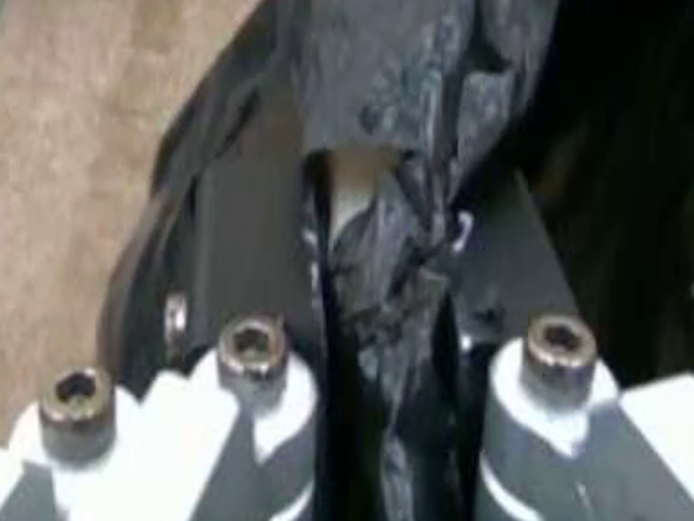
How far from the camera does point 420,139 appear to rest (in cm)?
10.8

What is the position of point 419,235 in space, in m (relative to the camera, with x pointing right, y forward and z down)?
(0.008, 0.107, -0.003)

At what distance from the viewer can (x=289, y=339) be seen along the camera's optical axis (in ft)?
0.320

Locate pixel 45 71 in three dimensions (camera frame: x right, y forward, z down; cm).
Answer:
(-26.0, 73.4, -12.2)

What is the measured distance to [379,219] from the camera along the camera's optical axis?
106 millimetres

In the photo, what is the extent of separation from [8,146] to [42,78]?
0.067 metres

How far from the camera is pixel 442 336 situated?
0.343ft

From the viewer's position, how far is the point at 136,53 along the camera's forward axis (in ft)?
2.497

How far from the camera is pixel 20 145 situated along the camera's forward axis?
686 millimetres

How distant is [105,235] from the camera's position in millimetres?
654

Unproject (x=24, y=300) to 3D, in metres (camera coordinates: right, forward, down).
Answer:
(-0.229, 0.613, 0.021)

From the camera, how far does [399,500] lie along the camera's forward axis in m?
0.101

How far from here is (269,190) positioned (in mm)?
113
